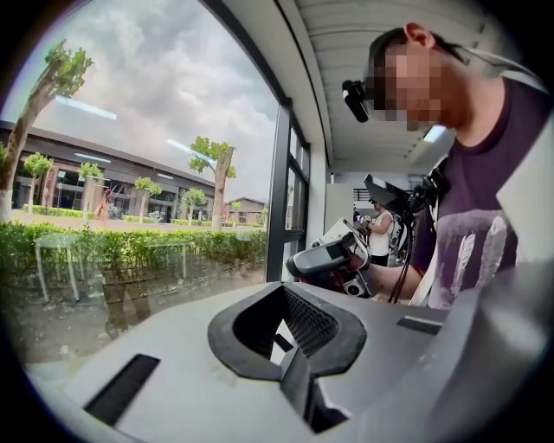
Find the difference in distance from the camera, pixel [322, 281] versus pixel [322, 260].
1.3 in.
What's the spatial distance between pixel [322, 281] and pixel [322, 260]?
2.2 in.
